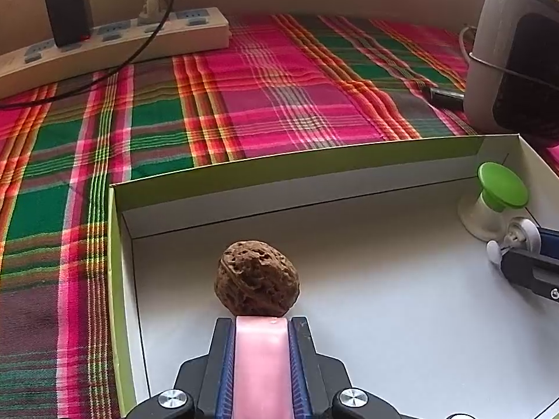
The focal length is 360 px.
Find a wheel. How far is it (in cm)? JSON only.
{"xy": [517, 238], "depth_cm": 15.2}
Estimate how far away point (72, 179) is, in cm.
19.3
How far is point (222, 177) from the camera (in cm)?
15.3
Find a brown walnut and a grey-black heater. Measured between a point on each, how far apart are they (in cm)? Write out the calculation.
Brown walnut: pixel (257, 279), depth: about 12.5 cm
Grey-black heater: pixel (529, 57), depth: about 18.0 cm
Gap in the image plane: about 24.2 cm
Depth gap = 18.0 - 12.5 = 5.5 cm
Total distance = sqrt(gap in the image plane^2 + depth gap^2) = sqrt(24.2^2 + 5.5^2) = 24.8 cm
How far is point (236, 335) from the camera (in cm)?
11.4
